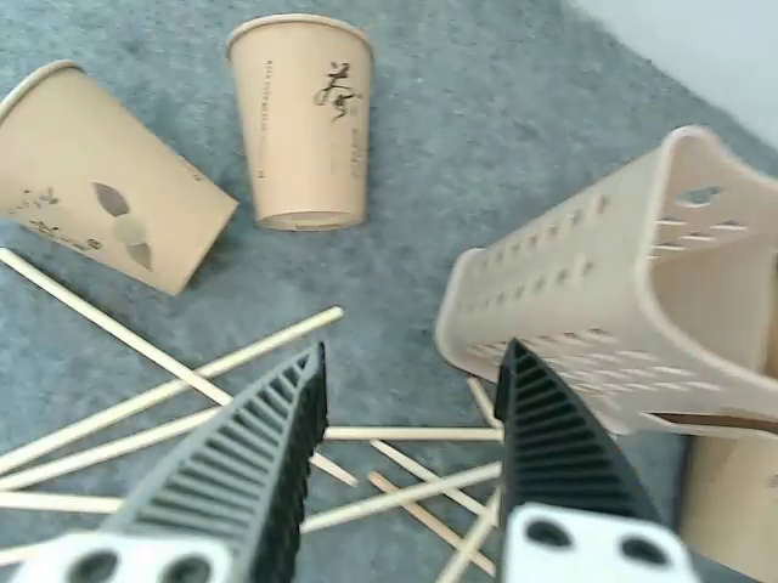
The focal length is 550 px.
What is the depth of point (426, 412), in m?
0.299
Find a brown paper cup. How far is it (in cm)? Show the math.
Position in the image: (90, 181)
Edge pixels: (53, 239), (148, 130)
Span in pixels = √((148 − 53)² + (239 − 130)²) = 145 px
Physical span ≈ 6.0 cm
Distance = focal length × physical span / span in pixels = 550 × 6.0 / 145 = 22.8 cm
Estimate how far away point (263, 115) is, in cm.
25.7
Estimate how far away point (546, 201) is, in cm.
34.5
